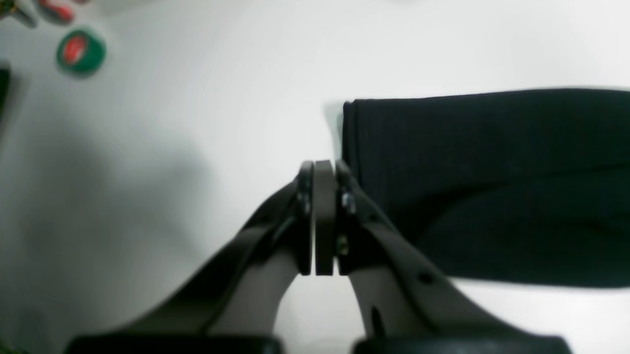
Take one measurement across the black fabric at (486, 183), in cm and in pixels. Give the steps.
Physical size ≈ 15.8 cm
Endpoints: (486, 94), (486, 279)
Size in the image = 279 - 94 = 185 px
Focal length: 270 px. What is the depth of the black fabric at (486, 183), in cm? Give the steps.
Distance from the camera = focal length × physical size / size in the image = 270 × 15.8 / 185 = 23.1 cm
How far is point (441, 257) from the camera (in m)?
0.23
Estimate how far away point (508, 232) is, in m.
0.22
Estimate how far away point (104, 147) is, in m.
0.28
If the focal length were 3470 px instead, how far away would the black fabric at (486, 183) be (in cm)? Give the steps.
Distance from the camera = focal length × physical size / size in the image = 3470 × 15.8 / 185 = 296.4 cm
